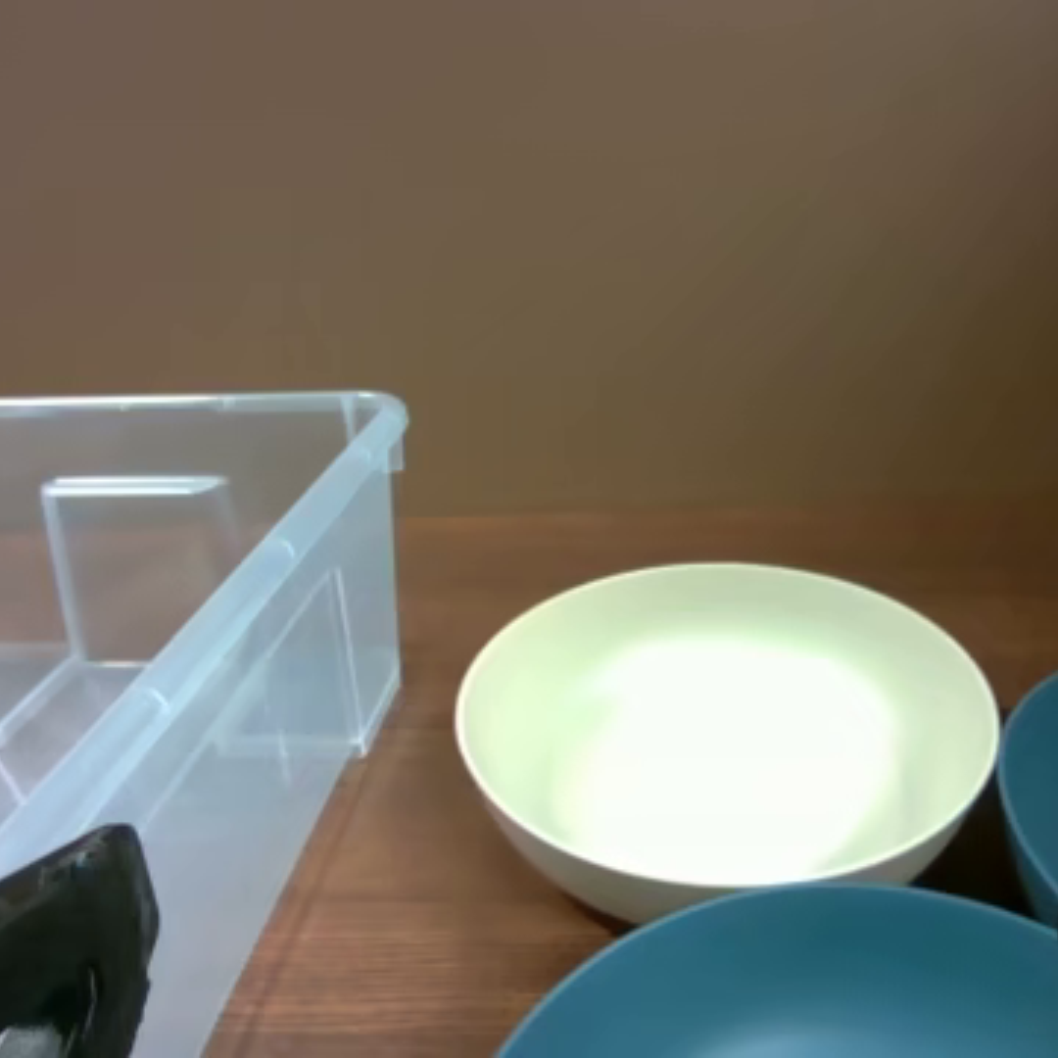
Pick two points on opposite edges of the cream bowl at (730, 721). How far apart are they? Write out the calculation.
Actual size ≈ 19.3 cm
Edges: (471, 772), (988, 692)
Apparent size = sqrt((988 - 471)^2 + (772 - 692)^2) = 523 px
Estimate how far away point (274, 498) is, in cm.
43.2
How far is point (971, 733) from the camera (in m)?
0.344
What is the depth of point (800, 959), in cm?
27.4
